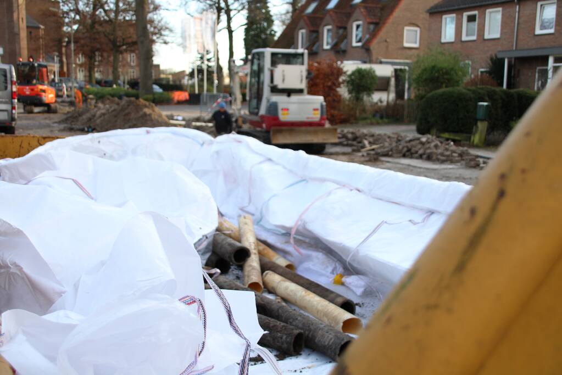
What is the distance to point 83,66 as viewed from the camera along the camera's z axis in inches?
2451

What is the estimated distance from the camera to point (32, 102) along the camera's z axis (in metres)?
31.2

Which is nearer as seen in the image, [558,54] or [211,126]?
[211,126]

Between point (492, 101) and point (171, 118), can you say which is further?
point (171, 118)

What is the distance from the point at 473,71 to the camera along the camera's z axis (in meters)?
30.5

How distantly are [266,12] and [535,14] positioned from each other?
620 inches

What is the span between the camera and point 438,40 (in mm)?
32781

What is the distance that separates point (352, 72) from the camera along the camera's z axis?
26.8m

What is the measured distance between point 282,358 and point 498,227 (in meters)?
2.74

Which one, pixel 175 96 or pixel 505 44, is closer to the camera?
pixel 505 44

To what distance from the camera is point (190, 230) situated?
176 inches

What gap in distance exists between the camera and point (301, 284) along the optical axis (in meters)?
4.32

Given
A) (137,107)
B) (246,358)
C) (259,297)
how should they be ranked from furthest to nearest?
(137,107) → (259,297) → (246,358)

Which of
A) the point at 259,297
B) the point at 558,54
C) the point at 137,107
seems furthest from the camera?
the point at 558,54

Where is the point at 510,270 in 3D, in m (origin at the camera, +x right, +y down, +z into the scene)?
(0.34, 0.13, 0.86)

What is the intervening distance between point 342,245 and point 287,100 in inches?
416

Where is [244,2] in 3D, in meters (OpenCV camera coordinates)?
(-2.18, -10.96, 33.75)

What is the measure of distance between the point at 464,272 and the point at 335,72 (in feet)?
82.1

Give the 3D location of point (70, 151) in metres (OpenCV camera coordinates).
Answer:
(-2.00, -0.35, 5.43)

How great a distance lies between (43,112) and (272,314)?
31.7 meters

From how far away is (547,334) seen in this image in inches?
35.9

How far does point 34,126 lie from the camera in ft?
75.7

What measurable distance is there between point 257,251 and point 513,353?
13.7ft
